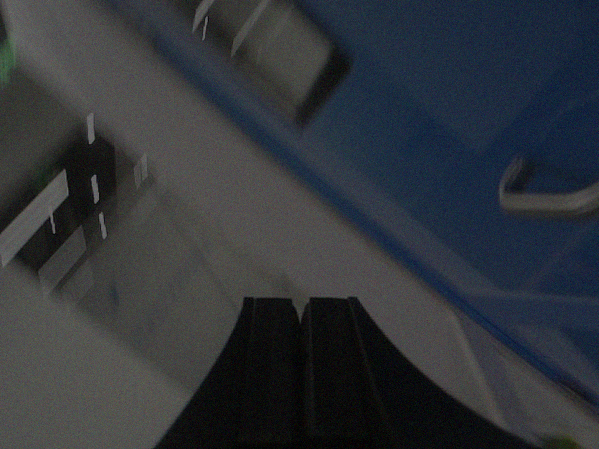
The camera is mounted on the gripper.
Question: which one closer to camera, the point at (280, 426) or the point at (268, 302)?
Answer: the point at (280, 426)

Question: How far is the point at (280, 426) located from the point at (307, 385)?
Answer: 1.1 centimeters

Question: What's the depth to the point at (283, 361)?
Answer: 8.9 centimeters

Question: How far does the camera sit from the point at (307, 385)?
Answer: 8.4 centimeters

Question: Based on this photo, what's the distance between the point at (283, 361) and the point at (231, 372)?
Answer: 1.0 centimeters

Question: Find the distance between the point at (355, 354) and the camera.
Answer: 9.1 centimeters

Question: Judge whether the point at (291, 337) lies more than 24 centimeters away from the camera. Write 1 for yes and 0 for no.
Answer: 0

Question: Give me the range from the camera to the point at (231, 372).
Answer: 8.7 centimeters

